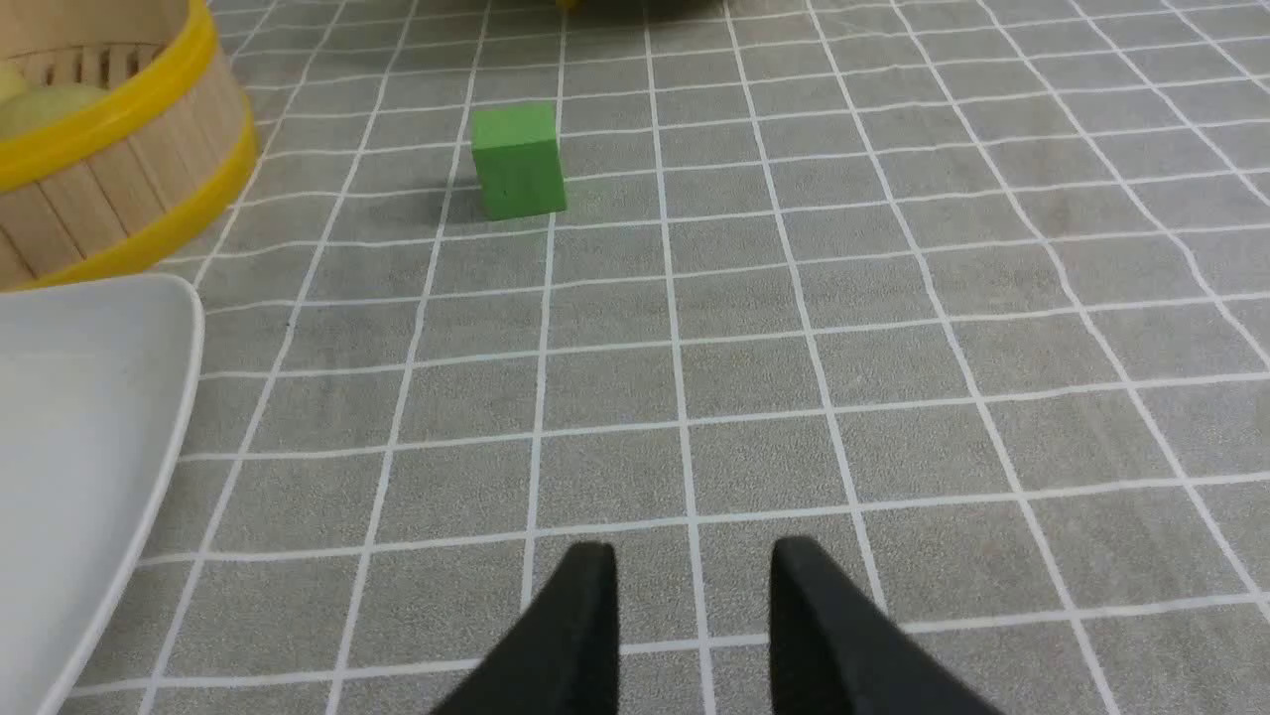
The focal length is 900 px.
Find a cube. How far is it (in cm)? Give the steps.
Position in the image: (515, 158)
Opposite edges: (509, 104), (524, 216)
Span in pixels = sqrt((524 - 509)**2 + (216 - 104)**2) = 113 px
Physical span ~ 4.9 cm
Distance = focal length * physical span / span in pixels = 900 * 4.9 / 113 = 39.0 cm
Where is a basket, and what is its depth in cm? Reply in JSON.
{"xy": [98, 188], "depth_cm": 35.9}
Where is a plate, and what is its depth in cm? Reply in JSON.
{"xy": [79, 448], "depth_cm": 29.9}
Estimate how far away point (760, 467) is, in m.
0.283
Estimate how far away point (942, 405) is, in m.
0.297
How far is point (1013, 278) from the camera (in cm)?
34.4
